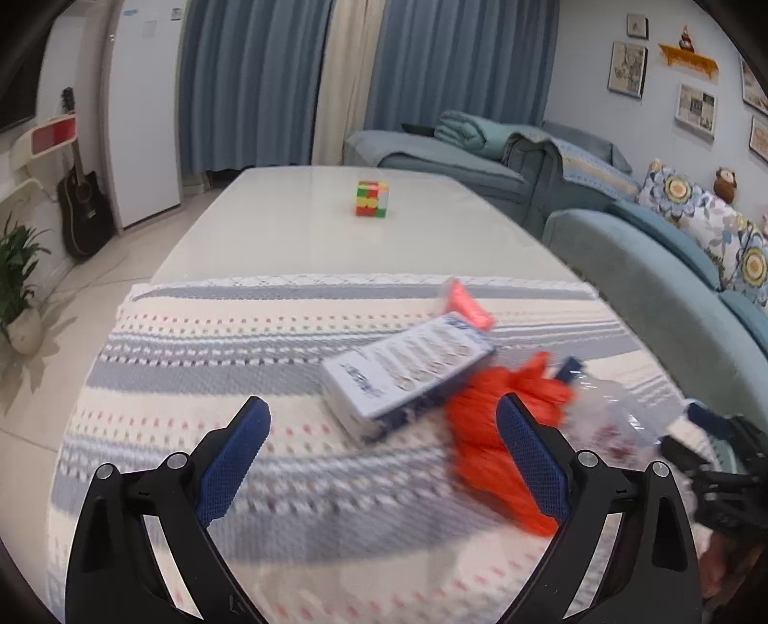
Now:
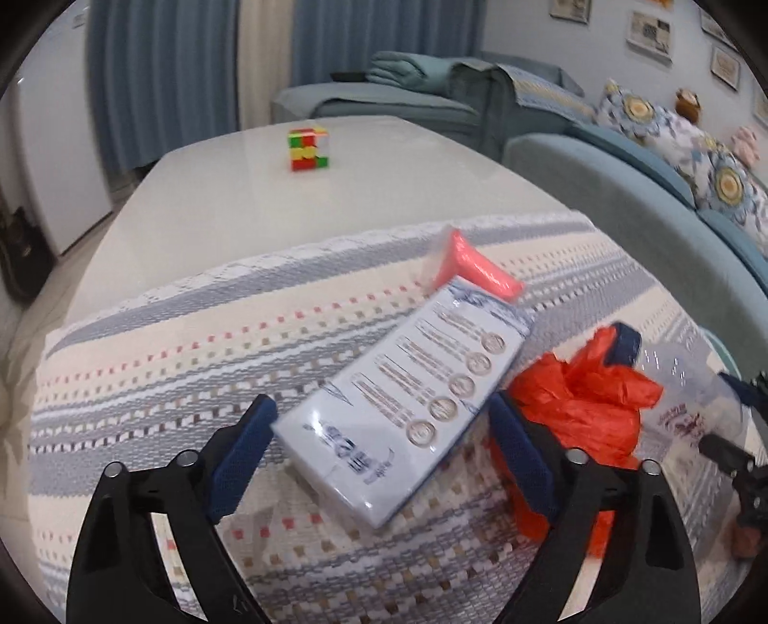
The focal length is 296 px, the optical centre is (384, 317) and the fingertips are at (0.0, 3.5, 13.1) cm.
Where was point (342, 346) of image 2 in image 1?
[369, 340]
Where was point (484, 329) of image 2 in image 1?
[459, 342]
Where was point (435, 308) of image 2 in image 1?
[431, 325]
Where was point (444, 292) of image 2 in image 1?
[440, 318]
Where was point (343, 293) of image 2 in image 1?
[377, 310]
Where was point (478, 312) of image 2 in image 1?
[458, 332]
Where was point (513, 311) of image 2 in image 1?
[485, 336]
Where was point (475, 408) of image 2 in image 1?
[441, 379]
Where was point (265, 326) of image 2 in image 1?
[320, 319]
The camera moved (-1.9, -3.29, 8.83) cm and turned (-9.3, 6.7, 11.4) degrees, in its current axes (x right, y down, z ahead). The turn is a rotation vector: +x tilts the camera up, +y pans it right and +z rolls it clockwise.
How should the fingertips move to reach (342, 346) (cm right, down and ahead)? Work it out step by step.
Same point in image 1: (369, 340)
Lens distortion: small
Corrected for the turn = (369, 340) rotated by (9.3, -6.7, -11.4) degrees = (334, 298)
Shift in y = 298 - 346 = -48 px
Pixels from centre = 298 - 317 = -19 px
Depth = (focal length * move down - pixels from centre * move ahead) / shift = (296 * (-3.29) - (-19) * 8.83) / (-48) = (-973.84 - (-167.77)) / (-48) = -806.07 / (-48) = 16.8 cm
Right of the camera = (x - centre x) * depth / focal length = (342 - 384) * 16.8 / 296 = -2.4 cm
Down from the camera = (y - centre y) * depth / focal length = (346 - 317) * 16.8 / 296 = 1.6 cm
From the fingertips = (right, down, depth) - fingertips = (-2.4, 1.6, 16.8) - (0.0, 3.5, 13.1) = (-2.4, -1.9, 3.7) cm
Between the fingers? no
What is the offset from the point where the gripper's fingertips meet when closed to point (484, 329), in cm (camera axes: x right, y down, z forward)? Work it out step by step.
Same point in image 1: (459, 342)
Lens distortion: small
Corrected for the turn = (459, 342) rotated by (9.3, -6.7, -11.4) degrees = (422, 282)
Shift in x = 422 - 484 = -62 px
Pixels from centre = 422 - 384 = 38 px
Depth = (focal length * move right - pixels from centre * move ahead) / shift = (296 * (-1.9) - 38 * 8.83) / (-62) = (-562.4 - 335.54) / (-62) = -897.94 / (-62) = 14.5 cm
Right of the camera: about 5.1 cm
Down from the camera: about 0.6 cm
From the fingertips = (right, down, depth) - fingertips = (5.1, 0.6, 14.5) - (0.0, 3.5, 13.1) = (5.1, -2.9, 1.4) cm
Between the fingers? no
